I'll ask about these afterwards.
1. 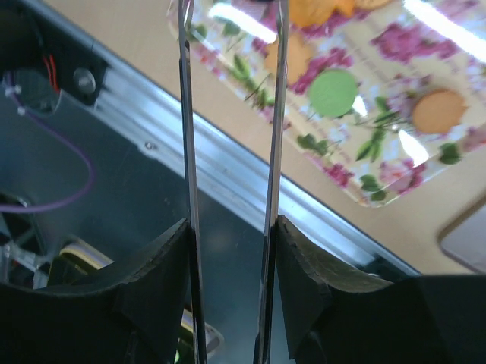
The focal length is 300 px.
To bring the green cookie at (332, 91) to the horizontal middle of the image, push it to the left.
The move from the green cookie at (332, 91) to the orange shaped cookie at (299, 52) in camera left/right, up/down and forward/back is 0.03 m to the left, 0.03 m up and 0.01 m back.
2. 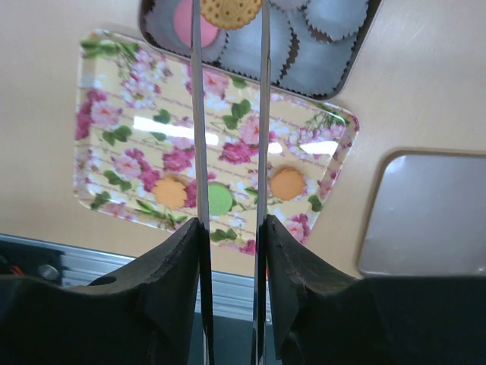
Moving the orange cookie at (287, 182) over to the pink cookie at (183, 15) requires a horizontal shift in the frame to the left.
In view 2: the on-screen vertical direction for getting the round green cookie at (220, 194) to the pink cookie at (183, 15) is up
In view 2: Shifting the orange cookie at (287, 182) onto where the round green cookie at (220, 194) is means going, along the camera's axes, 0.08 m to the left, 0.01 m down and 0.02 m forward.
